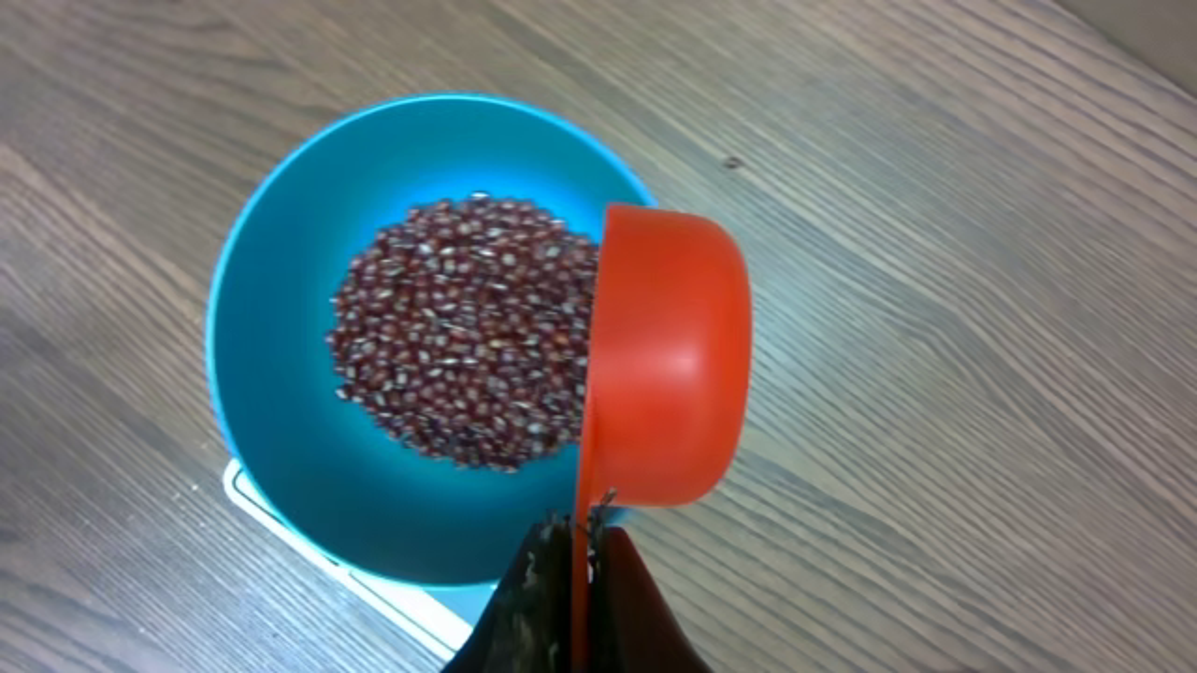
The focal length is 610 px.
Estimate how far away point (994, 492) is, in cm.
29.0
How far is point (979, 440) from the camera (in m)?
0.290
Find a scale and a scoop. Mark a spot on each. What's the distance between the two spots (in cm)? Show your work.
Scale: pixel (438, 615), depth ≈ 28.8 cm
Scoop: pixel (670, 318), depth ≈ 10.2 cm
Offset across the image ≈ 16.2 cm
Depth offset = 28.8 − 10.2 = 18.6 cm
Total distance = √(offset across the image² + depth offset²) = √(16.2² + 18.6²) = 24.7 cm
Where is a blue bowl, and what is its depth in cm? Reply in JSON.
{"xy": [418, 520], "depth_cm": 23.5}
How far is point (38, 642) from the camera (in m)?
0.317
